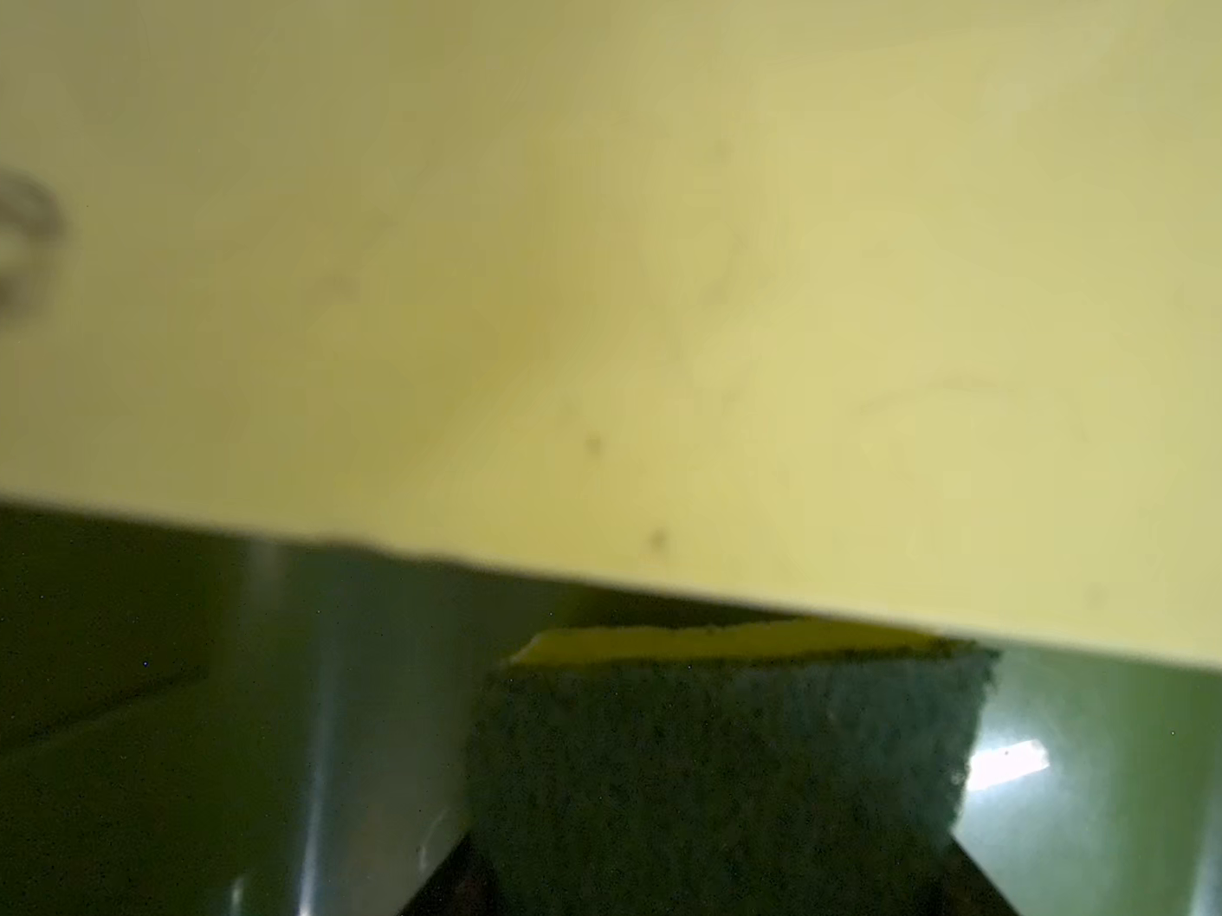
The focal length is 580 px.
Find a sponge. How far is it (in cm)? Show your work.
Position in the image: (720, 781)
Opposite edges: (474, 830), (950, 830)
Apparent size = 950 - 474 = 476 px
Real size: about 5.6 cm
Distance from the camera = focal length * real size / apparent size = 580 * 5.6 / 476 = 6.8 cm
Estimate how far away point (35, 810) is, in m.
0.064
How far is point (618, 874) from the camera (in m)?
0.067
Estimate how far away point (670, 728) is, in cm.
6.5
